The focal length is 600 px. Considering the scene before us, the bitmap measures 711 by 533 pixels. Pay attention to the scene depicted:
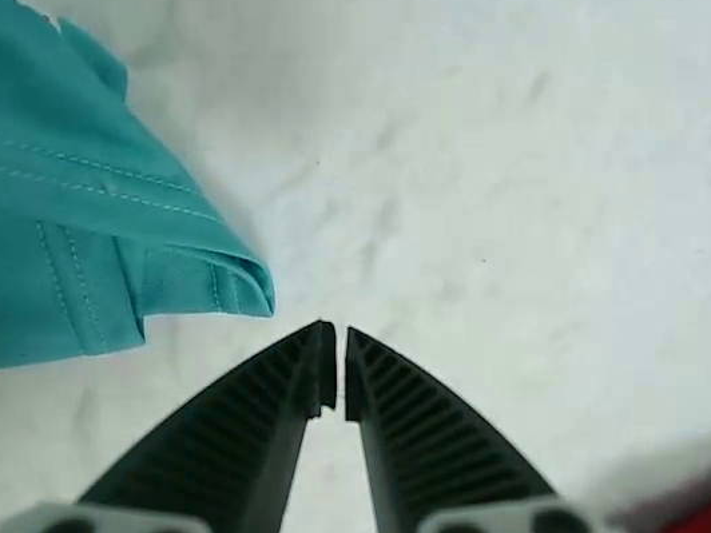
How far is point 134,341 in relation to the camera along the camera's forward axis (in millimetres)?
185

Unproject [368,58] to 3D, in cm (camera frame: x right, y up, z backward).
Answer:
(0.4, 5.8, -16.6)

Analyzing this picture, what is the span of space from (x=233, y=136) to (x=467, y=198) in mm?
70

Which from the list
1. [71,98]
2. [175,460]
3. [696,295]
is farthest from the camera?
[696,295]

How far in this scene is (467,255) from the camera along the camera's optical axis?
0.600ft

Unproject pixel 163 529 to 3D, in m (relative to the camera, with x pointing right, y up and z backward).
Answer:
(-0.023, -0.032, -0.074)

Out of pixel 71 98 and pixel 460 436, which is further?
pixel 71 98

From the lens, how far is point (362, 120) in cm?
17.0

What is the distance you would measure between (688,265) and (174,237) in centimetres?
15.6

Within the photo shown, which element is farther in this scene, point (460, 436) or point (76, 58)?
point (76, 58)

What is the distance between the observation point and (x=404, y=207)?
7.01 inches

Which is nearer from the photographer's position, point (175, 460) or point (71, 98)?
point (175, 460)

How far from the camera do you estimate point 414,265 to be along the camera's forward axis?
0.601 feet

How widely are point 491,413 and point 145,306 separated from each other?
115 millimetres

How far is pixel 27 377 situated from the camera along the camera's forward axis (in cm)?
19.0

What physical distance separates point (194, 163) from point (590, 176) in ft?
0.378

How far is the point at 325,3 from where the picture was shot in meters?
0.162

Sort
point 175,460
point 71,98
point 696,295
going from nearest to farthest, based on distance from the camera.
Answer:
1. point 175,460
2. point 71,98
3. point 696,295

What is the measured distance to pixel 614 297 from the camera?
7.41 inches

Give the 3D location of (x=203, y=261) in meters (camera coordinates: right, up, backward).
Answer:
(-0.045, 0.002, -0.179)

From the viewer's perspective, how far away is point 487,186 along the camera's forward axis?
17.7 cm

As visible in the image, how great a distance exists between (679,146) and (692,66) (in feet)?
0.074

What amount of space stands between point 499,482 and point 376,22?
12.5 cm
